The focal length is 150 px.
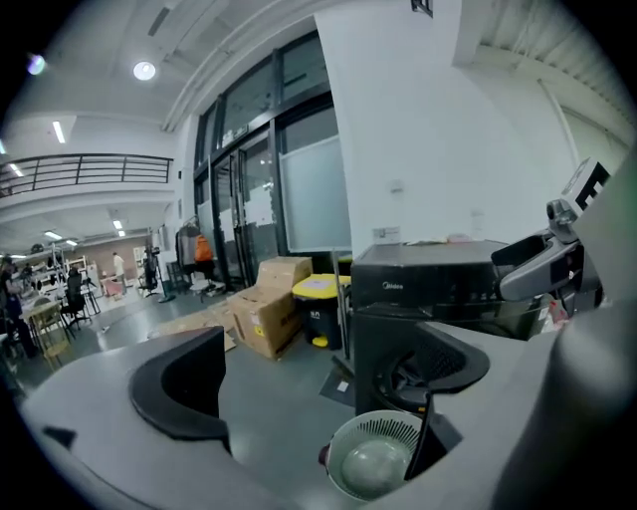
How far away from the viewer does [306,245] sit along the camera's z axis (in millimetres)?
1764

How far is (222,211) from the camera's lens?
2340 millimetres

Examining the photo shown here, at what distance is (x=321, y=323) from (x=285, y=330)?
1.034ft

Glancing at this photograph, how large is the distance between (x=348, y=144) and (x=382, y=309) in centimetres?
120.1

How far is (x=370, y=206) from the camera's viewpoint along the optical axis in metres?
1.068

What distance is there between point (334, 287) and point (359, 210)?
23.38 inches

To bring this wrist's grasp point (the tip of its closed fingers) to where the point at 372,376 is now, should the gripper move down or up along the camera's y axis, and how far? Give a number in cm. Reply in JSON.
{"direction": "down", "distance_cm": 33.5}

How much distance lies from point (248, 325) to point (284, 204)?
1.363 meters

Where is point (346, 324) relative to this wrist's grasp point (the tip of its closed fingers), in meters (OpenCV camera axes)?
(0.118, 0.310, 0.622)

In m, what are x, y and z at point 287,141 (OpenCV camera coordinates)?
(-0.458, -1.455, 1.675)

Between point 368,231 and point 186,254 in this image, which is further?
point 186,254

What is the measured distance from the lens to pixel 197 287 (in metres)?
2.378

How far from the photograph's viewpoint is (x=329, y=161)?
144.5 cm

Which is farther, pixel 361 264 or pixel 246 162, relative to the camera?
pixel 246 162

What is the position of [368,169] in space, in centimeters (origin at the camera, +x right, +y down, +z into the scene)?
(34.5, -62.7, 101.7)

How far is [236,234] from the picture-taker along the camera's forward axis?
2150 mm

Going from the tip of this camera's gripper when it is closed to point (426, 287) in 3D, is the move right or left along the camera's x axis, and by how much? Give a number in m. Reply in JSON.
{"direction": "right", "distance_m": 0.219}

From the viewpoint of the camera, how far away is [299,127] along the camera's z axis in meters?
1.568

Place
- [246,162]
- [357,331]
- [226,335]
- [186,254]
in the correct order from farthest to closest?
[186,254], [246,162], [226,335], [357,331]

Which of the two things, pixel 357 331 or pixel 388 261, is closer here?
pixel 388 261

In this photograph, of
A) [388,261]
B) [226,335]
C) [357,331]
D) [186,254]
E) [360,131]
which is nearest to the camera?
[388,261]

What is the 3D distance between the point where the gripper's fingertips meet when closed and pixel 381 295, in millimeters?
272

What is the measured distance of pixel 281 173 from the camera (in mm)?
1697

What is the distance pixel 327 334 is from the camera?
42.55 inches

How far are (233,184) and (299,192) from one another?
1214 mm

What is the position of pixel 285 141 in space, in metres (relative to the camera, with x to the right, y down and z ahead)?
(-0.487, -1.465, 1.684)

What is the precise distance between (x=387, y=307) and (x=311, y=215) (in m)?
1.463
